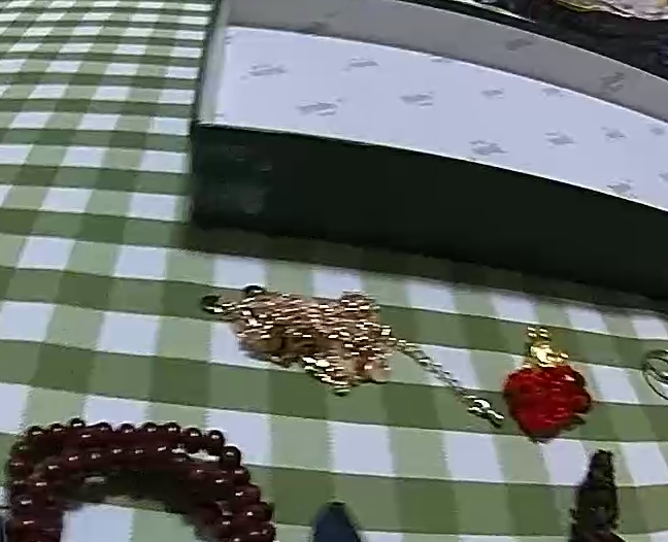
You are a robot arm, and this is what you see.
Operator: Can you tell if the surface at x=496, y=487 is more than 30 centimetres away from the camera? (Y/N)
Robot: N
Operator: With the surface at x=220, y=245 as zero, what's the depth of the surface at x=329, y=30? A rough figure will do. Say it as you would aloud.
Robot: sixteen centimetres
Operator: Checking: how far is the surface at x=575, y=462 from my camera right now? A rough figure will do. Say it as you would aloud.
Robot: fifteen centimetres
